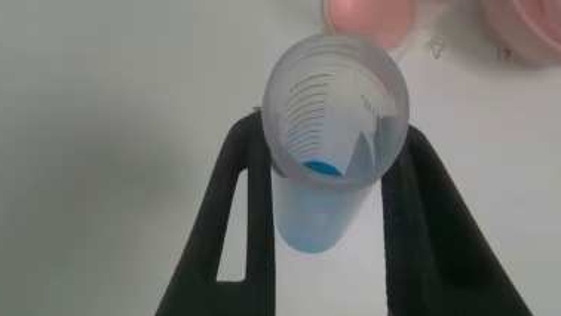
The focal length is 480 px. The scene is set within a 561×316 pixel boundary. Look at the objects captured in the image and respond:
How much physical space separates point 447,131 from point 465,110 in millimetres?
23

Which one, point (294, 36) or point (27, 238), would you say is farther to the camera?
point (294, 36)

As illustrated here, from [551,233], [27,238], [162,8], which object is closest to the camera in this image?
[27,238]

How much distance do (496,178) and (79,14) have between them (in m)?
0.328

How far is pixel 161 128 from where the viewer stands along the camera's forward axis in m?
0.335

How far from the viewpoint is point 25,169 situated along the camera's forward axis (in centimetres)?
32.1

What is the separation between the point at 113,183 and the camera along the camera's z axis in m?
0.327

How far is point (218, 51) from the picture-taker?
13.59 inches

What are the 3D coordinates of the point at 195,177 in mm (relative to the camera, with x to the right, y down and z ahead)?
(-59, 13, 335)

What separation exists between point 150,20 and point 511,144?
28.6 cm

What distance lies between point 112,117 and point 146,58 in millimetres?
48

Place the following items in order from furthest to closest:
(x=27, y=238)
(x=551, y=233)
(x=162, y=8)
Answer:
(x=551, y=233) → (x=162, y=8) → (x=27, y=238)

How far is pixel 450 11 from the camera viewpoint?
373 millimetres

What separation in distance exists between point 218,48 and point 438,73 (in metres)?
0.167

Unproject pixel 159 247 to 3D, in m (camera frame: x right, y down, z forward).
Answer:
(-0.082, 0.060, 0.328)

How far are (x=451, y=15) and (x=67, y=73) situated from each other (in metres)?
0.288

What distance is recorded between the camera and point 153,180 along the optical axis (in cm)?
33.1

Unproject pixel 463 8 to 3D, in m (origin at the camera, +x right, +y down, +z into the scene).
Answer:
(0.144, -0.118, 0.375)

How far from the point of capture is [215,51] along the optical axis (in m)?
0.345

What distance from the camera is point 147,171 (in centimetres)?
33.1

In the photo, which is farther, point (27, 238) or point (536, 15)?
point (536, 15)

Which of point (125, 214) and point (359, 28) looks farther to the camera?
point (359, 28)

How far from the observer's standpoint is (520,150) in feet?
1.216
